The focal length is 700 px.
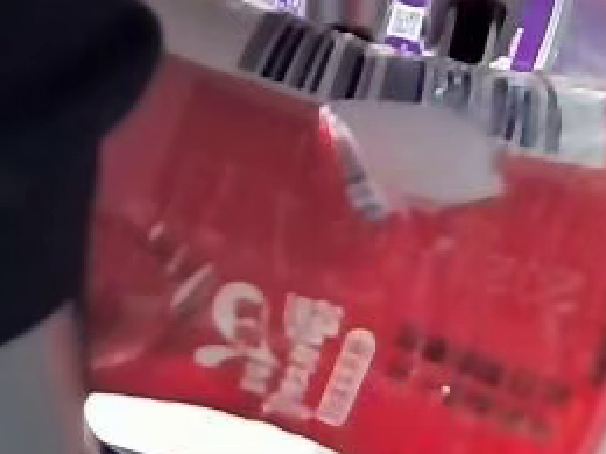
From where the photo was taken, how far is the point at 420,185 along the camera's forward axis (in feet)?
0.30

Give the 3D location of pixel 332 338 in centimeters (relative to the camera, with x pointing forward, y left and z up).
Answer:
(8.8, -0.3, -1.3)

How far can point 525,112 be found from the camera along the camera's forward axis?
0.10 meters

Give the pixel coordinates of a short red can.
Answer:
(416, 310)

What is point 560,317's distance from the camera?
0.09m

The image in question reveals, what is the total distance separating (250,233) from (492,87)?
0.133ft

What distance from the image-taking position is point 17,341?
0.214ft

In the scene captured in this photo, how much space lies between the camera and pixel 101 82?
5.7 cm

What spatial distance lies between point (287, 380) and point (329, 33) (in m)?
0.05

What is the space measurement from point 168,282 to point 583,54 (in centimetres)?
14.4

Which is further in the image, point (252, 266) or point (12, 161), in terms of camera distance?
point (252, 266)

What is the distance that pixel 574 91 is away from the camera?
10.1 cm

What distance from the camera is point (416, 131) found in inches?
3.71

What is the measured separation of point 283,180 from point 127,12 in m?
0.04

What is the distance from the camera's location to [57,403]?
2.87 inches

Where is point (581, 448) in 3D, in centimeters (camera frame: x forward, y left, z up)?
(9.1, -3.3, -2.6)
